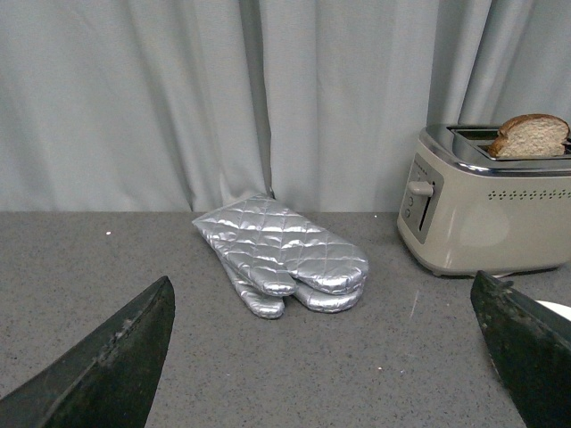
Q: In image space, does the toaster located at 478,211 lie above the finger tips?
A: Yes
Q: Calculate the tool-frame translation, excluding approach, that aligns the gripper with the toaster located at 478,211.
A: 23.8 cm to the right, then 15.1 cm down
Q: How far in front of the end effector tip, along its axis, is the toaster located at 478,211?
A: About 31.8 cm
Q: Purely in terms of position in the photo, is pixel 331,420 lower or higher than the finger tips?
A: Lower
